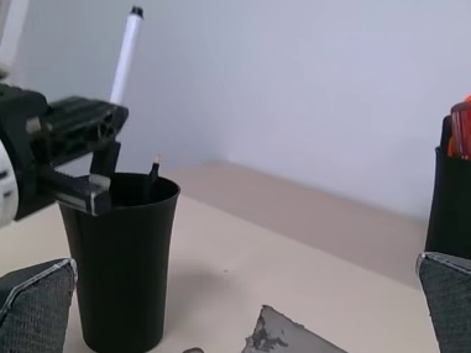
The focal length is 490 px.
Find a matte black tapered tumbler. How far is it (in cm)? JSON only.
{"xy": [121, 261], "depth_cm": 30.9}
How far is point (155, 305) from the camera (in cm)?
34.8
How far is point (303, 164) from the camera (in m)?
0.732
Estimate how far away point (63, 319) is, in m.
0.096
